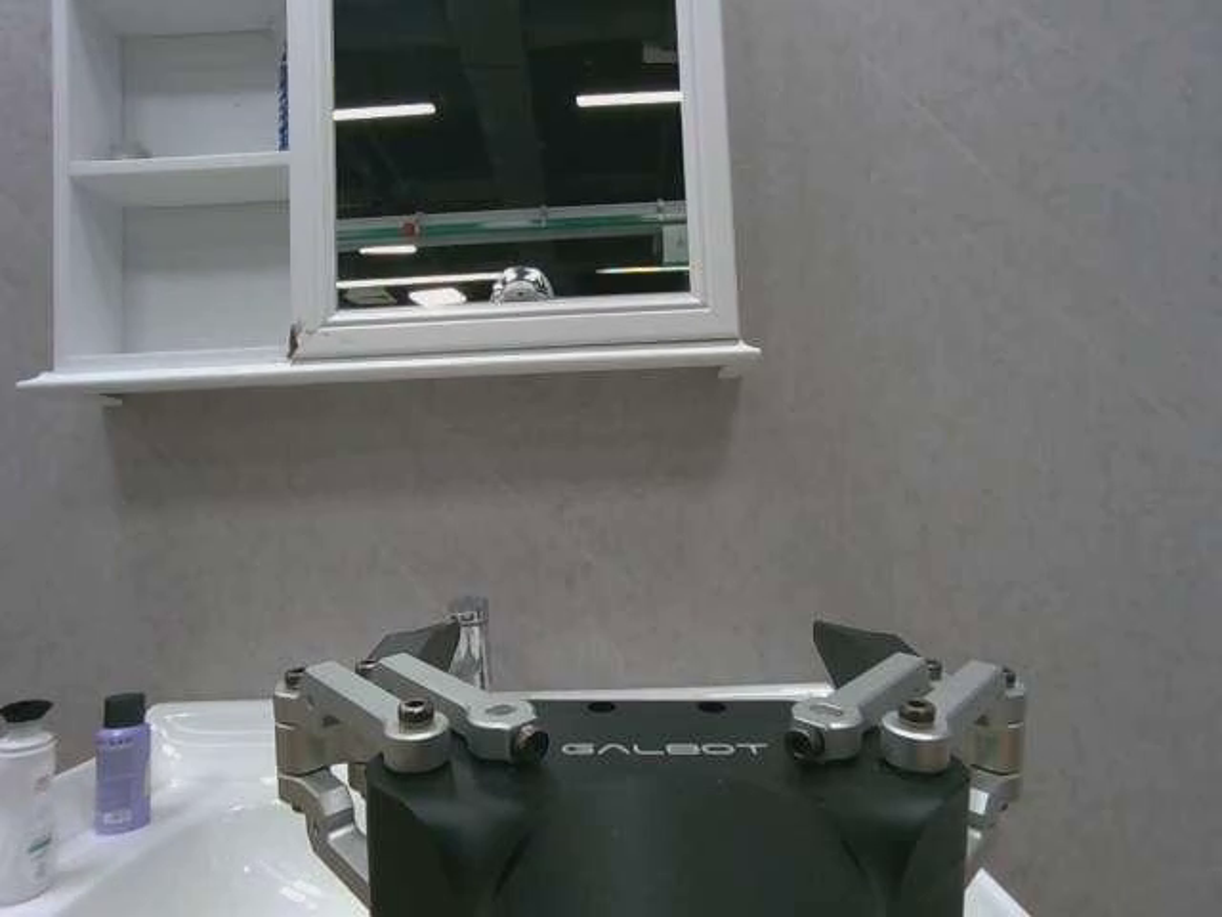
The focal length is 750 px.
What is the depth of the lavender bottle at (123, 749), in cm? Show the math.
Physical size ≈ 12.5 cm
Edge pixels: (123, 694), (123, 831)
Size in pixels = 831 − 694 = 137 px
Depth = focal length × physical size / size in pixels = 750 × 12.5 / 137 = 68.4 cm
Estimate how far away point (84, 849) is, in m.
0.641
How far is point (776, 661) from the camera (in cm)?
86.1
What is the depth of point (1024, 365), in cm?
86.1
